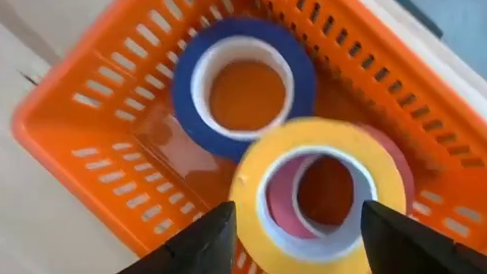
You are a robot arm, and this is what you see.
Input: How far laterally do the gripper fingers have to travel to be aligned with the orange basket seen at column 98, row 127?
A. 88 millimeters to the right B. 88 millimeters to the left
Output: B. 88 millimeters to the left
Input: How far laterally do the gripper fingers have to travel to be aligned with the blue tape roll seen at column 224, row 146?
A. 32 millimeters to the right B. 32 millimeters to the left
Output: B. 32 millimeters to the left
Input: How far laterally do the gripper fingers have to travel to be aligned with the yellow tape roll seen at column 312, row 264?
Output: 3 millimeters to the right
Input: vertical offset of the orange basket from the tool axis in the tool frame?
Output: 17 millimeters up
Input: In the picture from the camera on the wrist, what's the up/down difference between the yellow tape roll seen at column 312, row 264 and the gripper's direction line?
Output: 20 millimeters down
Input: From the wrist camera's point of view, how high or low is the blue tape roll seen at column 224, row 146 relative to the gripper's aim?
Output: 10 millimeters up
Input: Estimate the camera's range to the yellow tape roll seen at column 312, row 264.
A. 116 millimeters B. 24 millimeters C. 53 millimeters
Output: A. 116 millimeters
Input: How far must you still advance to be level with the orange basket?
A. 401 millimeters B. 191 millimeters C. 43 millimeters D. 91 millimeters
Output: C. 43 millimeters
